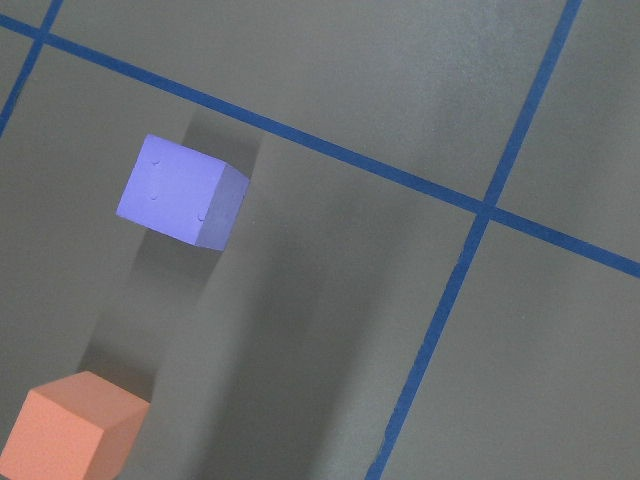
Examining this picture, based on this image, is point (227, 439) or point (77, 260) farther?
point (77, 260)

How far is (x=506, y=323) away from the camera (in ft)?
1.097

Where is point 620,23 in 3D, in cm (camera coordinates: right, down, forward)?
(22.2, -15.9, 33.9)

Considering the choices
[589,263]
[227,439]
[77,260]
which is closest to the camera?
[589,263]

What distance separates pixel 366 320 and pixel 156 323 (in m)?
0.166

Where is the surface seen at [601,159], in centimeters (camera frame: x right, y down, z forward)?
(20.4, -5.7, 33.4)

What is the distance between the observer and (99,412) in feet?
1.052

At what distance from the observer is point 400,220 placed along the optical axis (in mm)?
348

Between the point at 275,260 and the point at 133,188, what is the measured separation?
0.114m

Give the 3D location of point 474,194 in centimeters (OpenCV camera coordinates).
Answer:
(11.5, -3.3, 34.3)

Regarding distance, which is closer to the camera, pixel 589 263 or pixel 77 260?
pixel 589 263

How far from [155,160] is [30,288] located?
17.3 cm

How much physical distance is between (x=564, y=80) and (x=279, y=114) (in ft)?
0.707

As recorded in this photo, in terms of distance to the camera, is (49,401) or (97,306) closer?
(49,401)

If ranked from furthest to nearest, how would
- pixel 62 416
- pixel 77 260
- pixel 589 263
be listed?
pixel 77 260 → pixel 589 263 → pixel 62 416

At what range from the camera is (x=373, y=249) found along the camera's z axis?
0.349 m

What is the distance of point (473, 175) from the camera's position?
0.344 metres

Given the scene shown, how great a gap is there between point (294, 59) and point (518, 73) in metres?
0.171

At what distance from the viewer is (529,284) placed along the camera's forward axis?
13.17 inches

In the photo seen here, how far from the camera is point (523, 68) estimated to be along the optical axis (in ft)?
1.133

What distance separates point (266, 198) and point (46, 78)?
0.723ft

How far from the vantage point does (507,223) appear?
1.113 ft

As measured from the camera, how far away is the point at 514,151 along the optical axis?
1.122 ft
